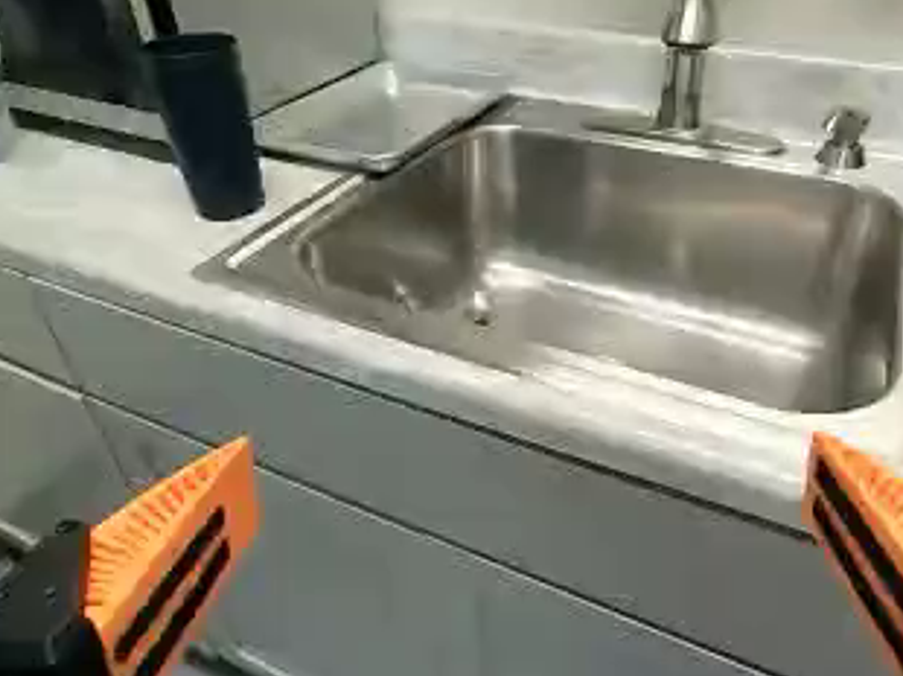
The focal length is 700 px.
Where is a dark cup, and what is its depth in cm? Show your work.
Location: (208, 123)
Endpoints: (170, 136), (248, 112)
Size in the image = sqrt((248 - 170)^2 + (136 - 112)^2) = 82 px
Physical size: about 7.3 cm
Depth = focal length * physical size / size in the image = 700 * 7.3 / 82 = 62.3 cm
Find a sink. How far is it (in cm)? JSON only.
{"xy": [613, 254], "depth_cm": 90.0}
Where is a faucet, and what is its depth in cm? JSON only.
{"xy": [688, 39], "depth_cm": 77.4}
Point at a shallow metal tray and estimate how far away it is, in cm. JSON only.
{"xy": [333, 132], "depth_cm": 87.3}
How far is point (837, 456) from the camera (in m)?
0.16
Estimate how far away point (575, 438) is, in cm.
47.1
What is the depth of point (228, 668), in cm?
110.7
